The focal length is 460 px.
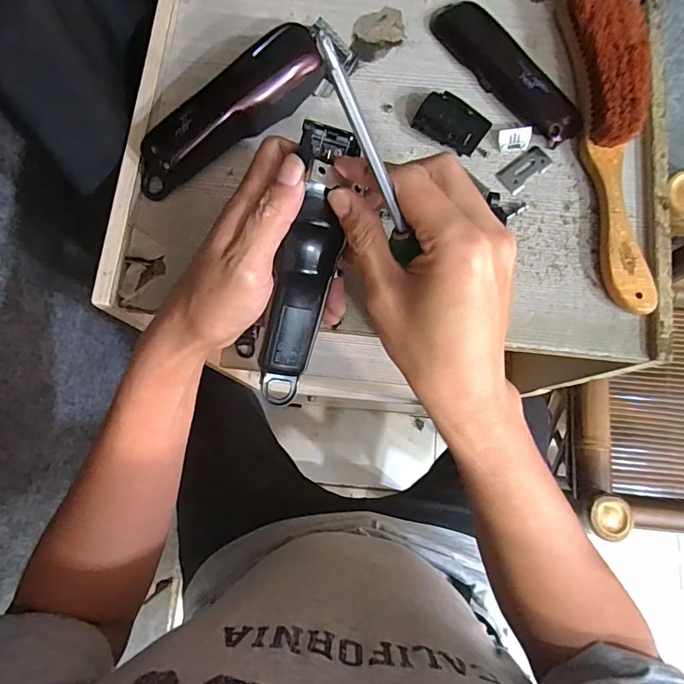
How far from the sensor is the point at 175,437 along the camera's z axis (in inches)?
12.89

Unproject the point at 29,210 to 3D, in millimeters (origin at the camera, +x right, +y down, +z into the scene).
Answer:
(-353, -148, 523)

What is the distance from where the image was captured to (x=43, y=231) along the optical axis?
0.548m

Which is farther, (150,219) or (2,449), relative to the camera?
(2,449)

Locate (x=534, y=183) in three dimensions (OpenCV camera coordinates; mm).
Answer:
(143, -118, 345)

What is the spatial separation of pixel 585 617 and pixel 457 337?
0.222 metres

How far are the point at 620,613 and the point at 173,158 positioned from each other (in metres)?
0.434

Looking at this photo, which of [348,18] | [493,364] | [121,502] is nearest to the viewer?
[493,364]

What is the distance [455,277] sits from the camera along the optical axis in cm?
21.7

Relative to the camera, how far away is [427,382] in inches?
9.61

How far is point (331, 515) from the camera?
58.0 cm

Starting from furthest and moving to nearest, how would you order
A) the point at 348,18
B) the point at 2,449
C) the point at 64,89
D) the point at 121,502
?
the point at 2,449
the point at 348,18
the point at 121,502
the point at 64,89

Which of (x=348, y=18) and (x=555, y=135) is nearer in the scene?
(x=555, y=135)

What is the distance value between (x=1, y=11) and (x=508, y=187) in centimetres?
32.3

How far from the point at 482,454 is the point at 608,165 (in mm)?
231

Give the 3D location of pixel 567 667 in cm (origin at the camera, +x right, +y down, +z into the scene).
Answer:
(15.5, 22.4, 31.9)

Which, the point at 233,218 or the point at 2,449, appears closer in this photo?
the point at 233,218

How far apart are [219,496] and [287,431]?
0.507 metres

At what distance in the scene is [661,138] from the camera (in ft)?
1.115

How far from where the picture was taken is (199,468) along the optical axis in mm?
665

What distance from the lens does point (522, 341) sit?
32.3cm

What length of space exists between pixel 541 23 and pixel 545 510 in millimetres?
368

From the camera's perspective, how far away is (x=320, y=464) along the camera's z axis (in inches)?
45.22
